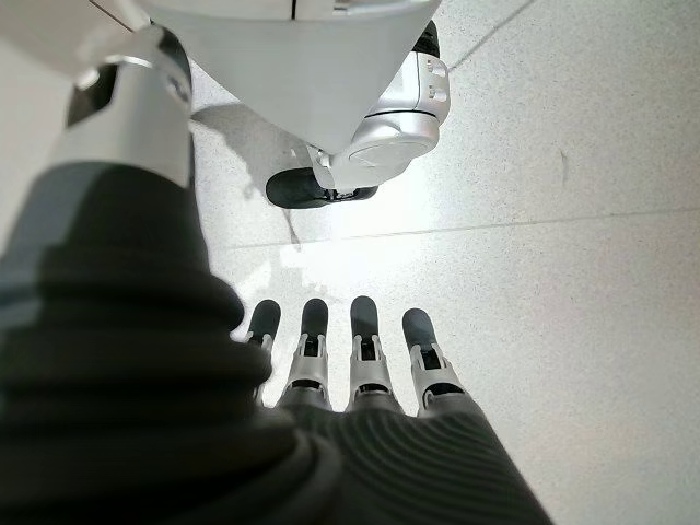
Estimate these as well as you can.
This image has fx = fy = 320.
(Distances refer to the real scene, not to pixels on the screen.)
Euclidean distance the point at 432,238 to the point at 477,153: 150 mm
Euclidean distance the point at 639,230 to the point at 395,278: 407 mm
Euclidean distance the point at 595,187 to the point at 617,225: 76 mm
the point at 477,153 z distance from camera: 521 mm
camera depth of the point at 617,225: 535 mm
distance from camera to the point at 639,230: 534 mm
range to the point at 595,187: 525 mm
